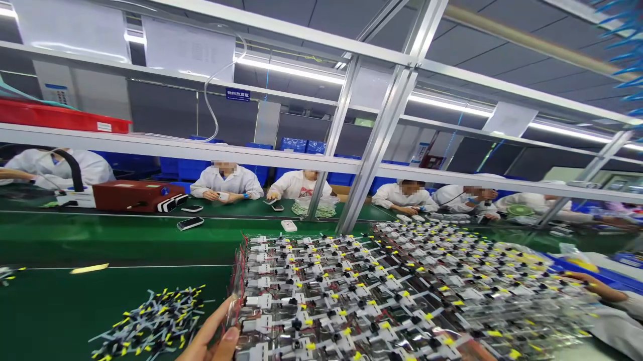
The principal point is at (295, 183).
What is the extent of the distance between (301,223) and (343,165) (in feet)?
1.948

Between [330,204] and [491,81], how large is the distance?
89.5 cm

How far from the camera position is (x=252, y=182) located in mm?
1222

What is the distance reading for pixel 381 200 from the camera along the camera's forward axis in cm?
146.9

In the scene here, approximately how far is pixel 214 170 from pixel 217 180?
99 millimetres

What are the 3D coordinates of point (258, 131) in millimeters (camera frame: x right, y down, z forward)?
(-1043, -1947, 4496)

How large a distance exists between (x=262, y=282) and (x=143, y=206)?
2.812 ft

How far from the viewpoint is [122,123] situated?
55.8cm

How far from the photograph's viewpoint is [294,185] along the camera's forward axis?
4.105 ft

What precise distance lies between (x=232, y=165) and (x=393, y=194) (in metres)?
1.557

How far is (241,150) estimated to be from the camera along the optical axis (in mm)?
417

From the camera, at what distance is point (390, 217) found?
128.7 centimetres

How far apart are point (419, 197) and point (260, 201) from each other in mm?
1658

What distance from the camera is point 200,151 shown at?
44.7 cm

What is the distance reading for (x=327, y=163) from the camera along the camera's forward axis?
512 mm

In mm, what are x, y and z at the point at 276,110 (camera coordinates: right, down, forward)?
(-515, -2644, 4375)

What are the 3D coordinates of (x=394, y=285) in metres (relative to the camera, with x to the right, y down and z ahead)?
(0.173, 0.236, 0.275)

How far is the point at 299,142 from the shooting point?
133.16 inches
